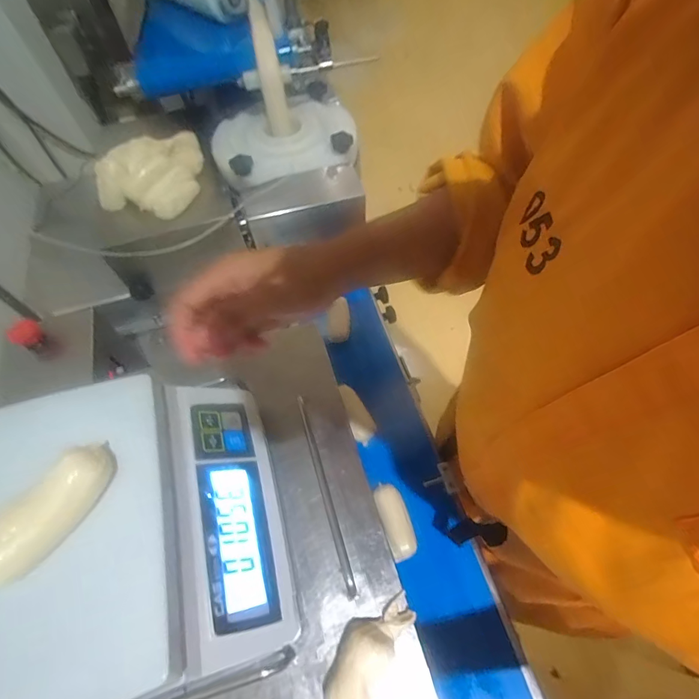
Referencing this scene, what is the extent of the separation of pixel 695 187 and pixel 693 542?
14.2 centimetres

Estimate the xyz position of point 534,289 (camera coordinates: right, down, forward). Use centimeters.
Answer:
(10.2, -3.3, 22.0)

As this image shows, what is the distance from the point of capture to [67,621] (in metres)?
0.304

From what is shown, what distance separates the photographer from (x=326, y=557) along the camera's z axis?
38.4 cm

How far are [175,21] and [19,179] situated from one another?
102.7 centimetres

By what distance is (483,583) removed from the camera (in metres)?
0.532

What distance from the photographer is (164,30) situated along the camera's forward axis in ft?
2.690

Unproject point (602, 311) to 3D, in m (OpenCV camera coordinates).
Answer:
(0.118, -0.017, 0.185)

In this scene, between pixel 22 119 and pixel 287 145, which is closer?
pixel 287 145

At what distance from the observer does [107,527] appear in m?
0.342

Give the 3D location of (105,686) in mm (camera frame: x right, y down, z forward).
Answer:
(-178, 248, 285)

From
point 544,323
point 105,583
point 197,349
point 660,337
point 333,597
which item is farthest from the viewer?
point 333,597

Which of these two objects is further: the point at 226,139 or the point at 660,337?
the point at 226,139

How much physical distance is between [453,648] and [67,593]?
430 mm

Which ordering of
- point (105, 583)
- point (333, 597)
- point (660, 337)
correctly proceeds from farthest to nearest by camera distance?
point (333, 597), point (105, 583), point (660, 337)

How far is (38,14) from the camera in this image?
928mm

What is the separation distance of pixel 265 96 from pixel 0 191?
129.4 cm

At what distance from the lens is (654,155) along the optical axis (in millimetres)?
175

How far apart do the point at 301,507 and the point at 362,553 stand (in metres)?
0.075

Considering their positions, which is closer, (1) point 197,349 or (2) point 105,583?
(1) point 197,349

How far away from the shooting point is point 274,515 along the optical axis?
15.37 inches

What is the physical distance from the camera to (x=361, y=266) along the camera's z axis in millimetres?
315

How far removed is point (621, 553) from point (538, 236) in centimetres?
16.8
